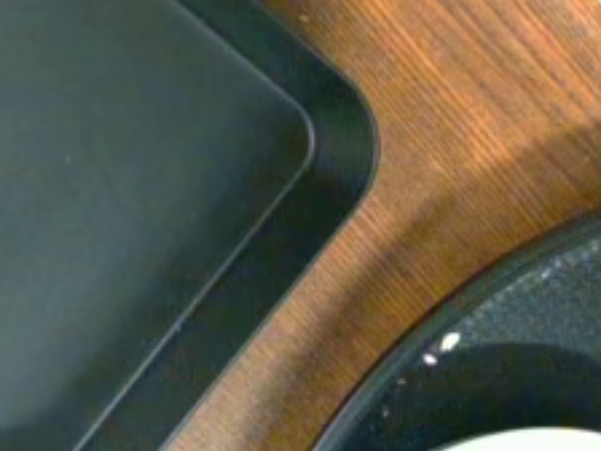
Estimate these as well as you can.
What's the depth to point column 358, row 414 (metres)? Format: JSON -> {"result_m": 0.282}
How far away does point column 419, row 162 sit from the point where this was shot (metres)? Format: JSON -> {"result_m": 0.290}
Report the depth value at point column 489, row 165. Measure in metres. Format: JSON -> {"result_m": 0.295}
